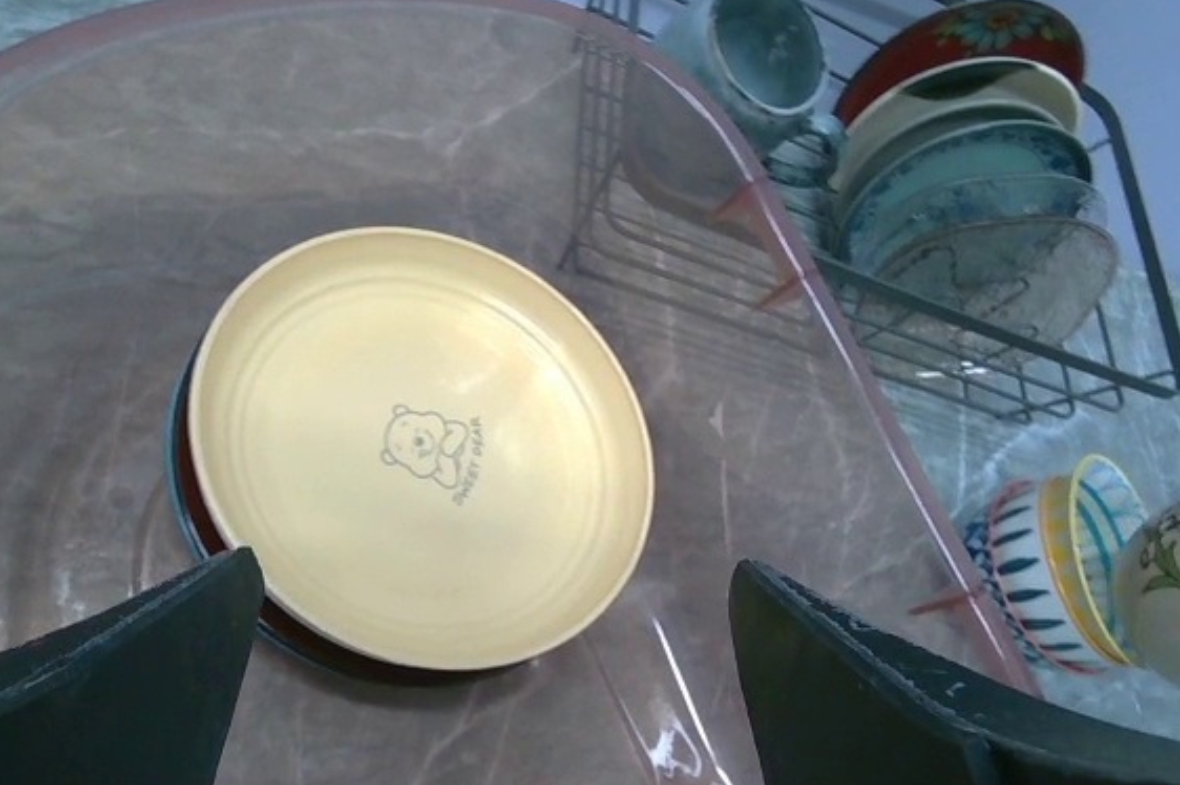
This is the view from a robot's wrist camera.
> Can you estimate how wide the top plate located at (x=416, y=431) actually is in cm?
Somewhere near 19.6 cm.
> between the red-patterned bowl located at (x=1004, y=26) and the top plate located at (x=416, y=431) which is further from camera
My answer is the red-patterned bowl.
